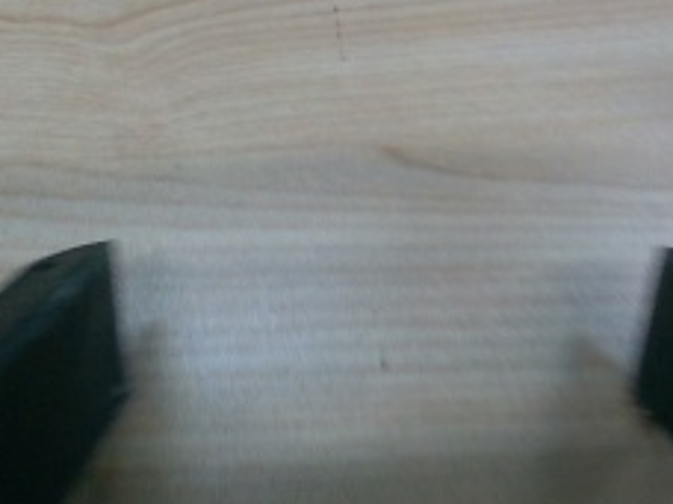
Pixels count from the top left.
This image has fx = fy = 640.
Input: Please report the distance between the lens and point [252, 60]. A rough figure will do.
Output: Somewhere near 13 cm.
Input: Point [240, 266] — depth? A rough figure will do.
Output: Roughly 11 cm from the viewpoint.
Input: I'd like the distance from the camera to point [420, 281]. A rough figure will do.
Output: Around 11 cm.
Input: Nearer to camera: point [668, 308], or point [450, 219]?
Output: Point [668, 308], I think.
